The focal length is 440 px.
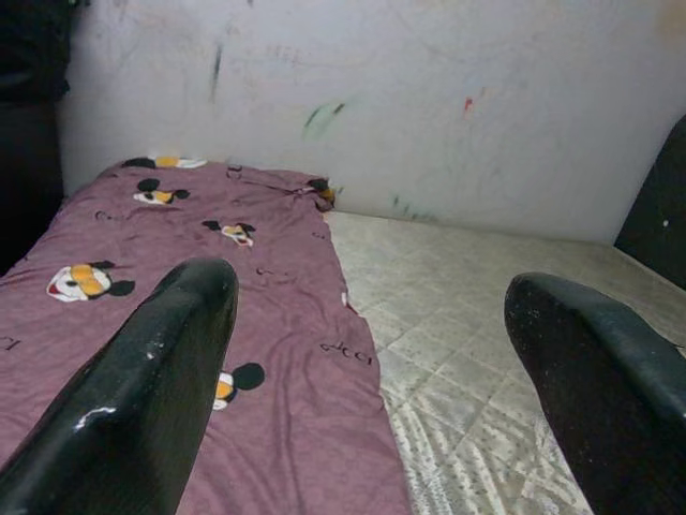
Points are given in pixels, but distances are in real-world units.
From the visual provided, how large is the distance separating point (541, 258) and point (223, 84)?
1.06m

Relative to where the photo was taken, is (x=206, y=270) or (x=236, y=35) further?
(x=236, y=35)

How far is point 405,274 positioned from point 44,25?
0.91 m

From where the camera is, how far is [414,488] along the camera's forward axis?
1.767ft

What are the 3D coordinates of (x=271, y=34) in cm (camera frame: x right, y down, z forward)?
(-19.6, -58.0, 114.7)

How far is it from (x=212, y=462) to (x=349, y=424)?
17.9 centimetres

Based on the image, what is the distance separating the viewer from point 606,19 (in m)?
1.25

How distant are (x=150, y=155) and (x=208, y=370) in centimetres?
129.5

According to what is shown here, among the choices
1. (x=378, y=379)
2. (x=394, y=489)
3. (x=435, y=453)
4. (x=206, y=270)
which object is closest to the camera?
(x=206, y=270)

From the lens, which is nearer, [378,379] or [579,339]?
[579,339]

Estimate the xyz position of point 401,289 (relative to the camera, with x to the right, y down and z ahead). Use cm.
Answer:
(12.5, 7.7, 99.0)

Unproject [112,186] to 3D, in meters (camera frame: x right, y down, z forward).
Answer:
(-0.581, -0.171, 1.080)

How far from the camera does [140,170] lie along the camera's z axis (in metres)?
1.15

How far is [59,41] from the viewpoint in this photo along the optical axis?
911 mm

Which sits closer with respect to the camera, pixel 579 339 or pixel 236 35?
pixel 579 339

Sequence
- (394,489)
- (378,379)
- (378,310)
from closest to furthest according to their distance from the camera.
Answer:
(394,489), (378,379), (378,310)

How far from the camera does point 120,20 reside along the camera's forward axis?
108.3 cm

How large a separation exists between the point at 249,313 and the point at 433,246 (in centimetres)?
67.0

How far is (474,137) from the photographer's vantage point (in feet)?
4.43

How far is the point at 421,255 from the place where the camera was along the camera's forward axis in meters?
1.18

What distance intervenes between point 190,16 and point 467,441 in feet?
3.75

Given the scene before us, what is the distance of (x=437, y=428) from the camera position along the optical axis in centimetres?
63.3

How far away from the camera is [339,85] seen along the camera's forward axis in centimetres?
122.8
